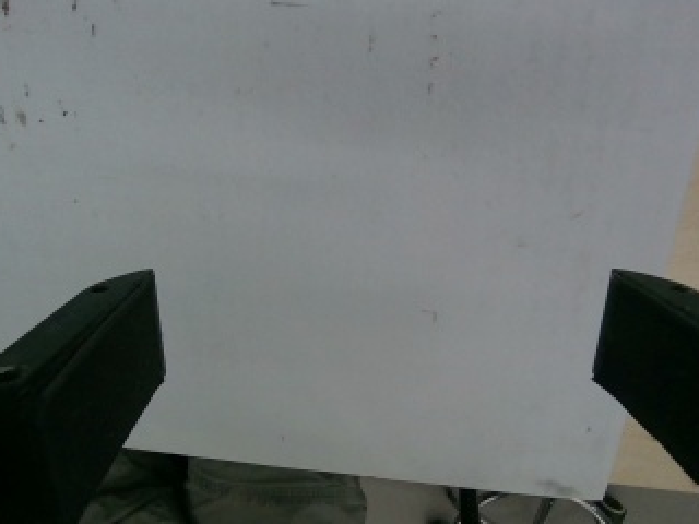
distance camera the spot at pixel (241, 105)
Reply in plain English. Answer: The spot at pixel (241, 105) sits about 8.4 inches away.
distance camera the spot at pixel (258, 332)
Reply in plain English. Answer: The spot at pixel (258, 332) sits about 9.6 inches away.
distance camera the spot at pixel (372, 422)
Reply in plain English. Answer: The spot at pixel (372, 422) sits about 10.0 inches away.
distance camera the spot at pixel (202, 151)
Reply in plain English. Answer: The spot at pixel (202, 151) sits about 8.7 inches away.
distance camera the spot at pixel (645, 57)
Reply in plain English. Answer: The spot at pixel (645, 57) sits about 7.8 inches away.
distance camera the spot at pixel (57, 304)
Reply in plain English. Answer: The spot at pixel (57, 304) sits about 9.8 inches away.
Depth to the spot at pixel (538, 57), please. Reply in plain English. Answer: About 7.9 inches.
